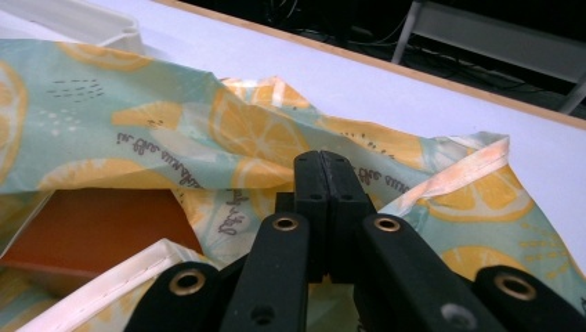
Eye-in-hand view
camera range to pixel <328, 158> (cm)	10.2
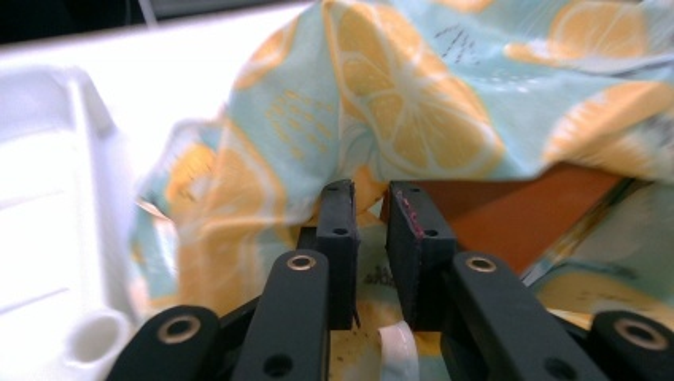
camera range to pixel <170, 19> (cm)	141.6
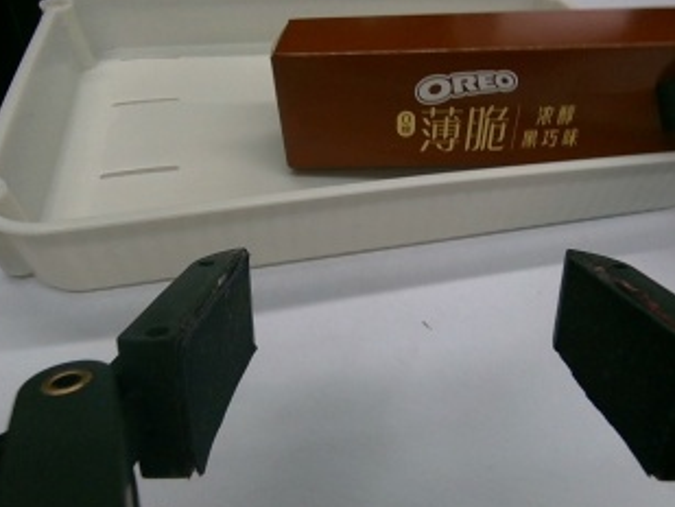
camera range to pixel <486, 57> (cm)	18.5
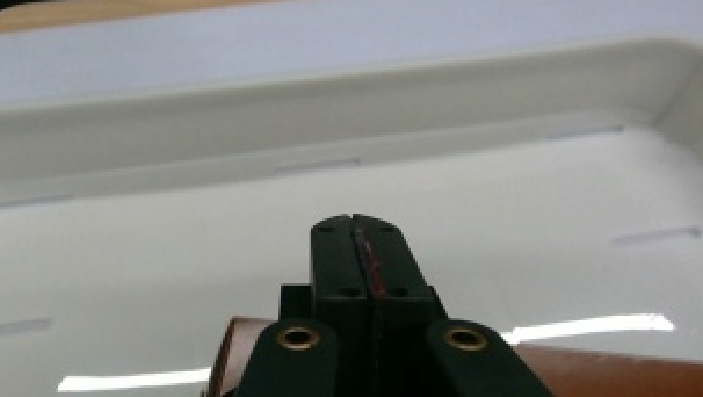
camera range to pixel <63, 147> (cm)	18.0
